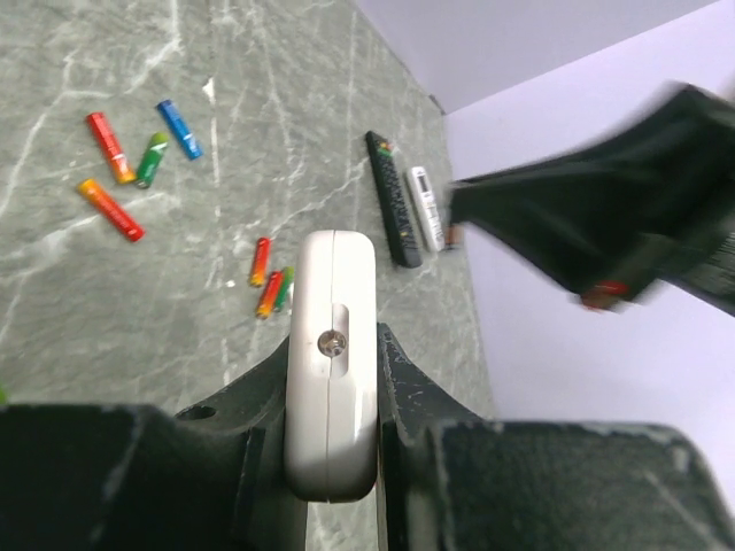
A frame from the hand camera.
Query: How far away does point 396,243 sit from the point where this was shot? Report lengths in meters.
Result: Approximately 0.568 meters.
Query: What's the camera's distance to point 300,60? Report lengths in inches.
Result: Looks like 19.6 inches.
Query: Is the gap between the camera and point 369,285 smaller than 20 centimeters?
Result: yes
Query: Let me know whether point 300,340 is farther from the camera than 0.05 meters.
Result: yes
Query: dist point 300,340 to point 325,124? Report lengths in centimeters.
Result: Best guess: 46.7 centimeters.
